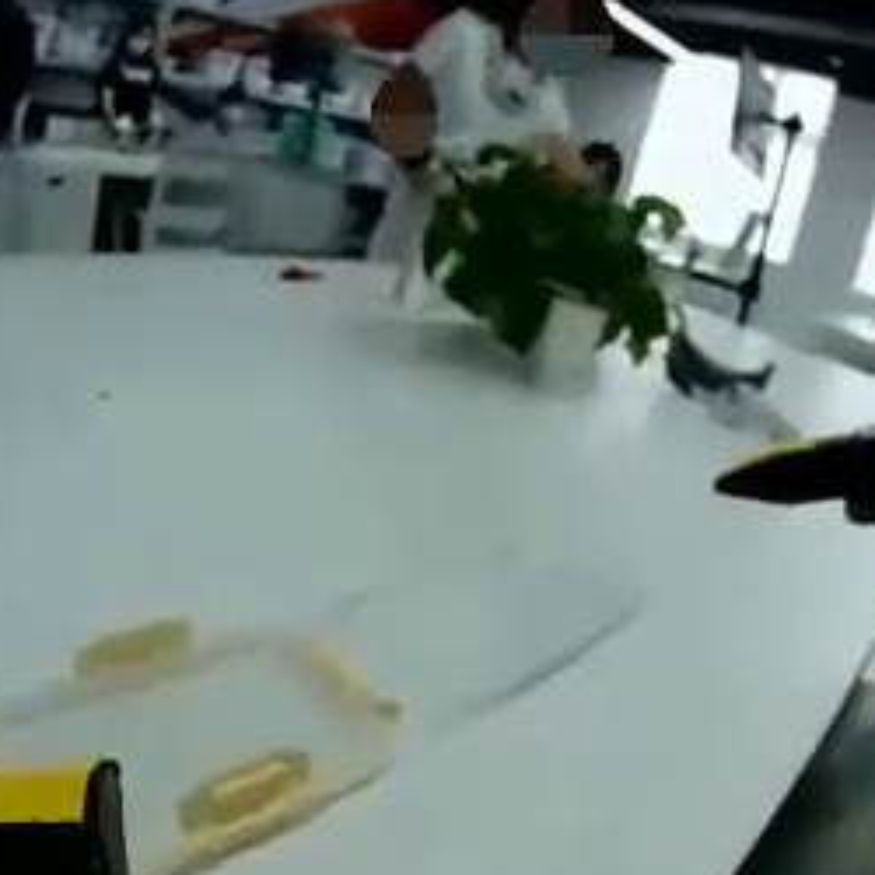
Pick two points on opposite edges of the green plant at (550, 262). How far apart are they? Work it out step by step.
Real span ≈ 31.4 cm
Edge pixels: (433, 223), (665, 301)
Span in pixels = √((665 − 433)² + (301 − 223)²) = 245 px
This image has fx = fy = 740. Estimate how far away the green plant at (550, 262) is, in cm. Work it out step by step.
Depth = focal length × real span / span in pixels = 740 × 31.4 / 245 = 94.8 cm
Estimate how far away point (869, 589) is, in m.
0.611
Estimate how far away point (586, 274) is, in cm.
93.0
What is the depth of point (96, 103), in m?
3.769
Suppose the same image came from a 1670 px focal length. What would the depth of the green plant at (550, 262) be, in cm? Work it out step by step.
Depth = focal length × real span / span in pixels = 1670 × 31.4 / 245 = 214.0 cm
